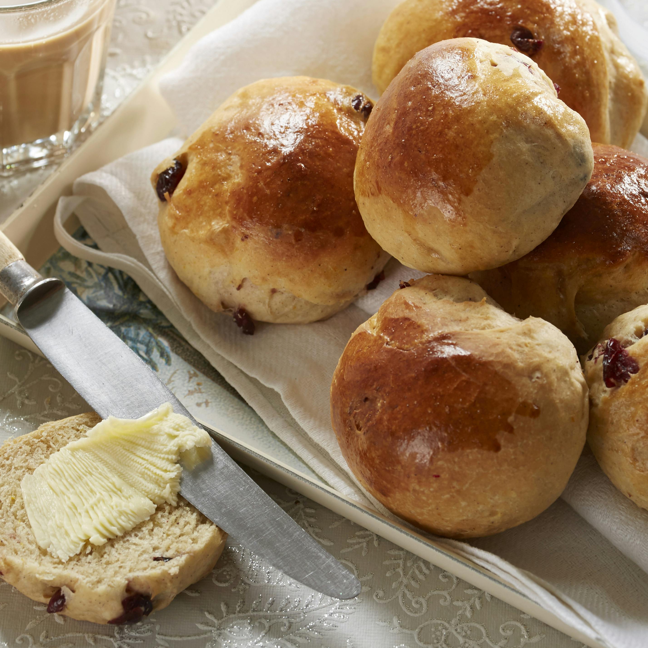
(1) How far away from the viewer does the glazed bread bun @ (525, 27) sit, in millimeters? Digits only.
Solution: 450
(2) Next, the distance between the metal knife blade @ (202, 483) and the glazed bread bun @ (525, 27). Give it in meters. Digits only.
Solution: 0.170
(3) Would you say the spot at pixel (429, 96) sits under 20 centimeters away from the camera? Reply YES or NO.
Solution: NO
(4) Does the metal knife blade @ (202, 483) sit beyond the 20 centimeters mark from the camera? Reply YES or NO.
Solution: YES
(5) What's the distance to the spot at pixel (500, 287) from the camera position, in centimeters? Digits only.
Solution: 42.1
